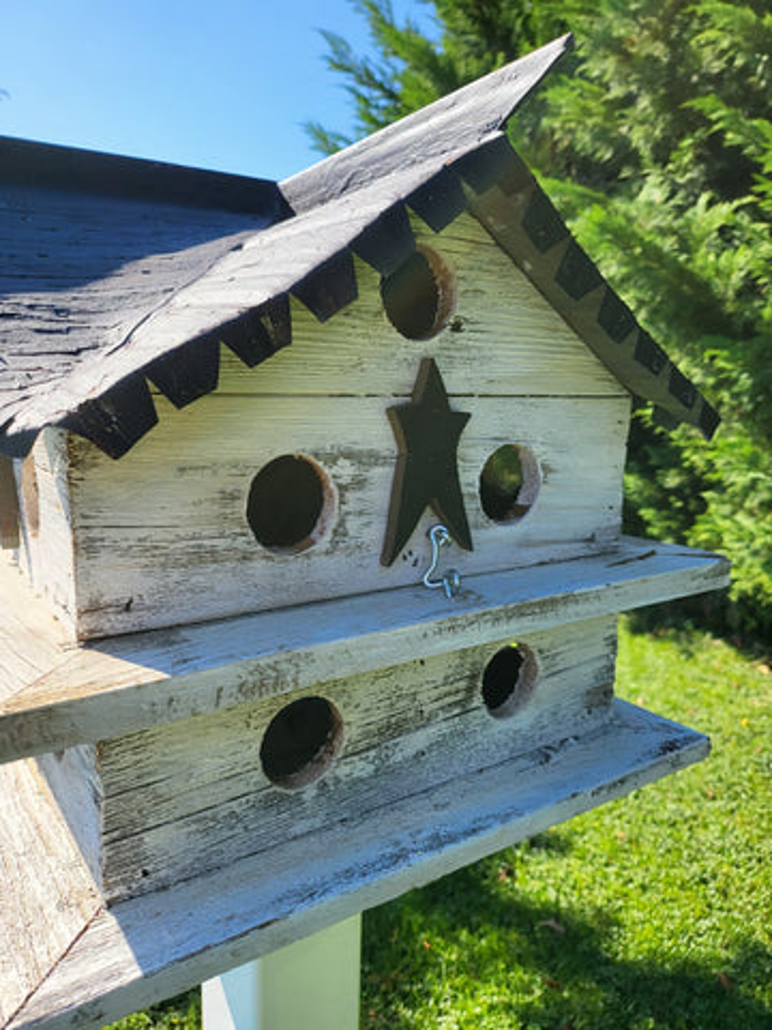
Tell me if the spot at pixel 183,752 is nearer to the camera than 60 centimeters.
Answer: Yes
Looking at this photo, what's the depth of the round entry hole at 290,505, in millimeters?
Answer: Estimated at 544 millimeters.
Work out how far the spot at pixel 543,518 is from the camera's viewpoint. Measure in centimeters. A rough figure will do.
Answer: That's 48 centimeters.
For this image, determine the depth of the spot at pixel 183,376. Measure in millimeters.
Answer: Its depth is about 308 millimeters.
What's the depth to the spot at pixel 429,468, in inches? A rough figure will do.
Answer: 16 inches.
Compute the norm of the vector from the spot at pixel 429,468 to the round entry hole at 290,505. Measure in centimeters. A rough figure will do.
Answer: Roughly 14 centimeters in a straight line.
